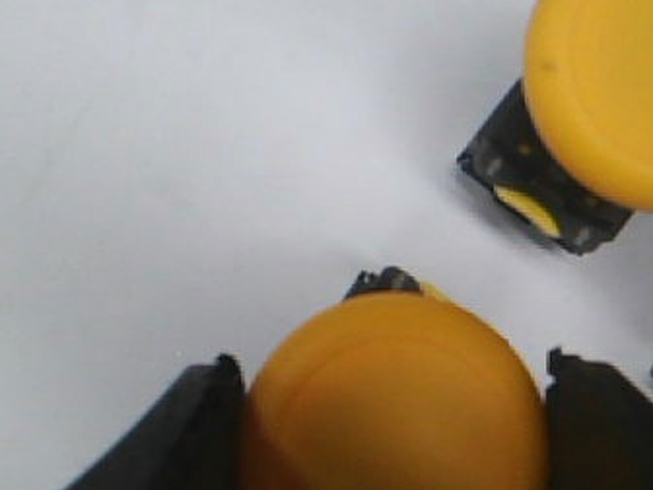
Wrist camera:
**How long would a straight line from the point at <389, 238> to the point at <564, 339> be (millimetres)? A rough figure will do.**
41

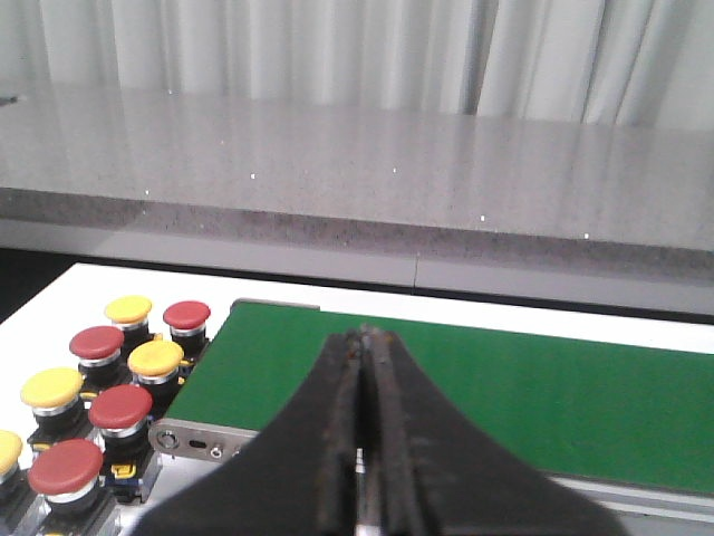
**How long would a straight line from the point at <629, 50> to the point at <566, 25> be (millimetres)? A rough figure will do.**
142

